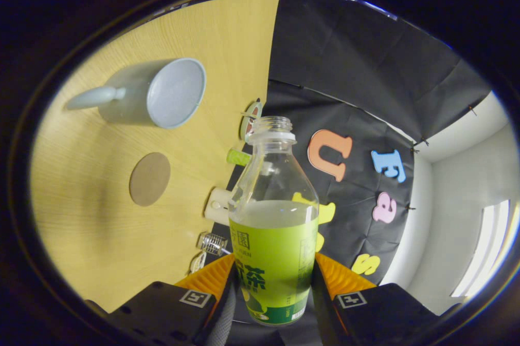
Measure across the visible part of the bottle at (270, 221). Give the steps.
Actual size ~ 5.4 cm
Edge pixels: (229, 221), (317, 221)
Apparent size = 317 - 229 = 88 px
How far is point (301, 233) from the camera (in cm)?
9.2
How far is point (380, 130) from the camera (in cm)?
104.7
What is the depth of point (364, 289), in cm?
6.9
